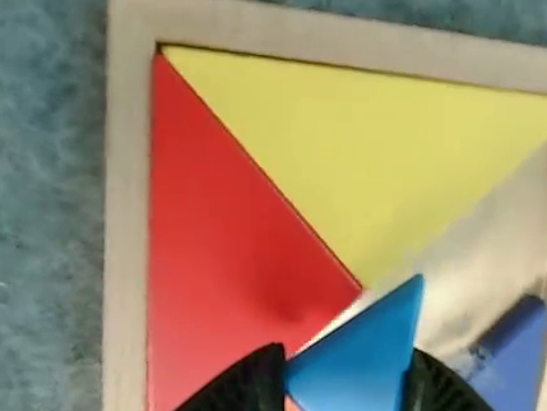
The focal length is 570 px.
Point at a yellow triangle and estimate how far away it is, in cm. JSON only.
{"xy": [380, 157], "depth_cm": 12.9}
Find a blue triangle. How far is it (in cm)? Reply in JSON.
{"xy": [344, 381], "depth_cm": 11.3}
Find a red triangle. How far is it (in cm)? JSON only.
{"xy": [242, 278], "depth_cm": 12.8}
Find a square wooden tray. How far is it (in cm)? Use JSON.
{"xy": [533, 236], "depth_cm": 15.1}
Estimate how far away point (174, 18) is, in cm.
11.4
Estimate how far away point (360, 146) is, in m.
0.127
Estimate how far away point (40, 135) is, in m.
0.122
